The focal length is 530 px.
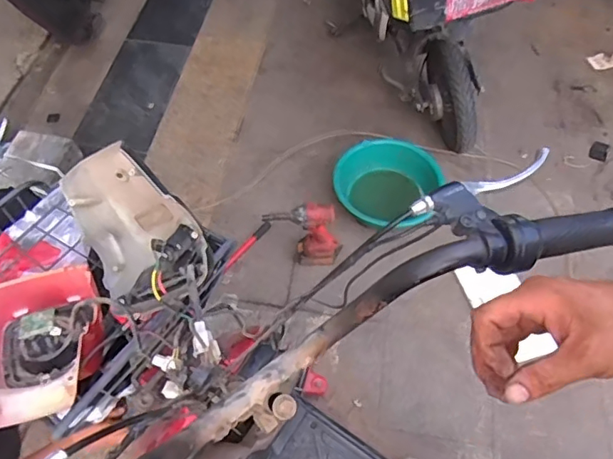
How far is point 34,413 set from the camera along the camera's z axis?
53.3 cm

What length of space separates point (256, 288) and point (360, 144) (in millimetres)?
599

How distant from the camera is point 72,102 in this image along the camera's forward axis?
202.5cm

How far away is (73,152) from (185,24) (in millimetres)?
877

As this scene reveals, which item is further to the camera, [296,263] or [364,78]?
[364,78]

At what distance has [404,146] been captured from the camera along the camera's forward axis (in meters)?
1.79

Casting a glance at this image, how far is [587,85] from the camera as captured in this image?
2170 mm

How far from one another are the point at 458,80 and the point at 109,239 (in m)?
1.29

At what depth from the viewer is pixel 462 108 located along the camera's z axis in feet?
5.41

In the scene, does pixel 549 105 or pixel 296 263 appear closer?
pixel 296 263

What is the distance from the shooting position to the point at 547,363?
371 mm

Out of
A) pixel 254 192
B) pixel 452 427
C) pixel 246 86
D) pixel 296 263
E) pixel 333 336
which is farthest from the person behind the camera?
pixel 246 86

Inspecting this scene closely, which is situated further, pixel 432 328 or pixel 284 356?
pixel 432 328

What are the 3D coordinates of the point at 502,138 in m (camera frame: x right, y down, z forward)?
(0.716, -0.332, 1.953)

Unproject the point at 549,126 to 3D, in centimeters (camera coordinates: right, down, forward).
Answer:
(92.7, -39.4, 204.0)

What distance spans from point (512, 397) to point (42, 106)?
2.02 m

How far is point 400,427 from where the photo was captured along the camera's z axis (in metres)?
1.44

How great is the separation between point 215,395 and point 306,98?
5.296ft

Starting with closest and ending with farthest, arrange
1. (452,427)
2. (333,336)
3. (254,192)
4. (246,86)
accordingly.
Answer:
(333,336) → (452,427) → (254,192) → (246,86)

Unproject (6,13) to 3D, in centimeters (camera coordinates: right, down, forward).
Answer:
(-112.0, -80.4, 199.0)

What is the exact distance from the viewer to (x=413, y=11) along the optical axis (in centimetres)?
117.1

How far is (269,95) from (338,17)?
0.46 metres

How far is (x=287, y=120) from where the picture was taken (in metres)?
2.01
